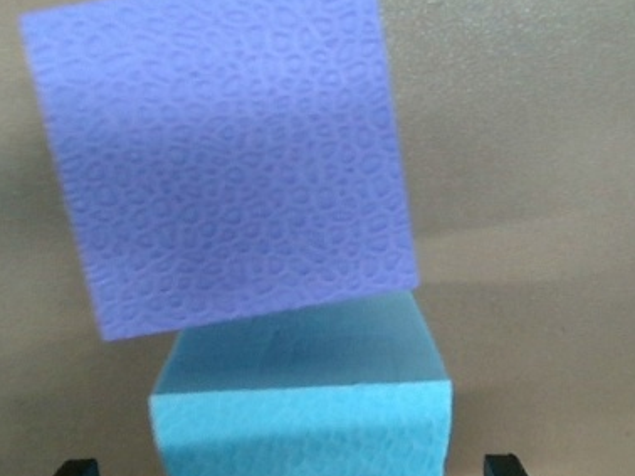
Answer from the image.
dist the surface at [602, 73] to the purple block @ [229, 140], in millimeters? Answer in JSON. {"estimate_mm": 108}
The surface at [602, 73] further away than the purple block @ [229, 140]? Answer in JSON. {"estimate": true}
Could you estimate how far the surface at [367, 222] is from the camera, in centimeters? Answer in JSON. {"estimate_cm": 11.1}
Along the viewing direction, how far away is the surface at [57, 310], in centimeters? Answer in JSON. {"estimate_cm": 18.0}
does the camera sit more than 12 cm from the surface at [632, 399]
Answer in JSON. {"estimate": true}
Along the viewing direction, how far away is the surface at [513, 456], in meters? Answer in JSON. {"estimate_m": 0.145}
